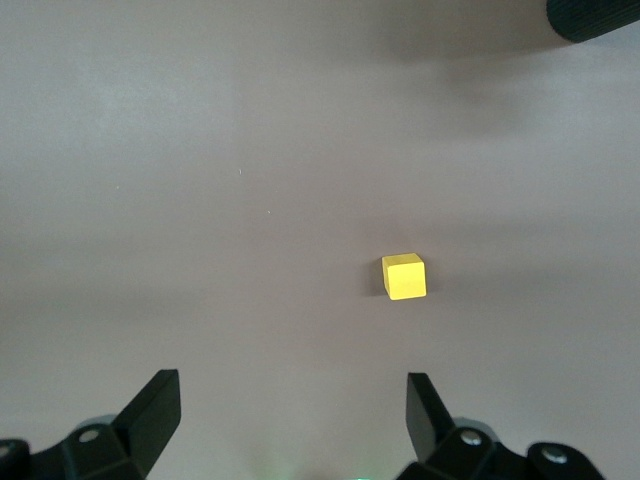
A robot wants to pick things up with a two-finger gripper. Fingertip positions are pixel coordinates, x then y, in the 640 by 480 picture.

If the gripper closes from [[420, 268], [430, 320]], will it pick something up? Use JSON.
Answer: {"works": false, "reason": "finger_hits_object"}

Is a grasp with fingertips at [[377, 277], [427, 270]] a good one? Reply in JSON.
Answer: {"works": true}

